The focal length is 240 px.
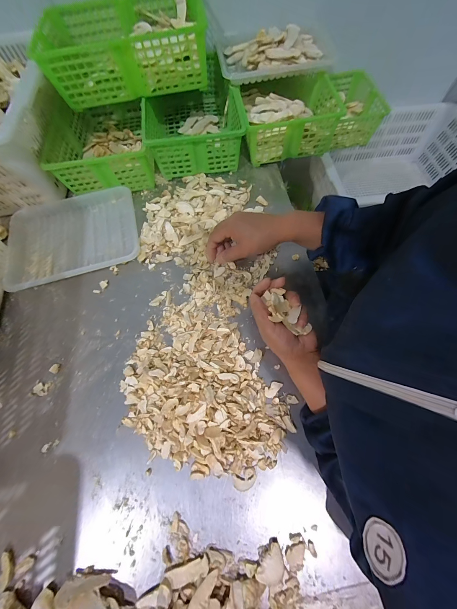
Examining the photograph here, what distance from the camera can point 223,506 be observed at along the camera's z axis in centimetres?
34.3

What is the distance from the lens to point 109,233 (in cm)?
53.3

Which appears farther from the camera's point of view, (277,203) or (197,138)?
(277,203)

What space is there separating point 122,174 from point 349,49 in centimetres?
76.1

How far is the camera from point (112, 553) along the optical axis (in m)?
0.335

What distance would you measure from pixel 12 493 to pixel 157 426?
0.221 metres

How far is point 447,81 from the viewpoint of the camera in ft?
2.553

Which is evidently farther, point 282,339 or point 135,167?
point 135,167

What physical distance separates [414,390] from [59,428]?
0.481 m

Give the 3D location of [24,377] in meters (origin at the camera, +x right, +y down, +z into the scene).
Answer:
(-0.353, 0.123, 0.426)

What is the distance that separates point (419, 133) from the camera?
0.863 meters

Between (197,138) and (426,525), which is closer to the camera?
(426,525)

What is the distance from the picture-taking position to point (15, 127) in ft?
1.411

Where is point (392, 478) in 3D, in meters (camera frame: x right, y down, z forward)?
(0.118, 0.124, 0.173)

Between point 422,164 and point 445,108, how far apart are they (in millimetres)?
184

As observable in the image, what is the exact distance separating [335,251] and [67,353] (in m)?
0.493

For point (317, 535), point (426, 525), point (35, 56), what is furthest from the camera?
point (35, 56)

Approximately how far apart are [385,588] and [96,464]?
1.207 ft

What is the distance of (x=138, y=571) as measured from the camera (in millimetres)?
328

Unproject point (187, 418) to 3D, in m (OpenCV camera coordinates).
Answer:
(-0.060, 0.169, 0.367)

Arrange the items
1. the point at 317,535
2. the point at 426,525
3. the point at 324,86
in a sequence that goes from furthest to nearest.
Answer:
1. the point at 324,86
2. the point at 317,535
3. the point at 426,525

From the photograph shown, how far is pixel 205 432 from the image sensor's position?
0.360 m

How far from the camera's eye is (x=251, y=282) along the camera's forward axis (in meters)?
0.458
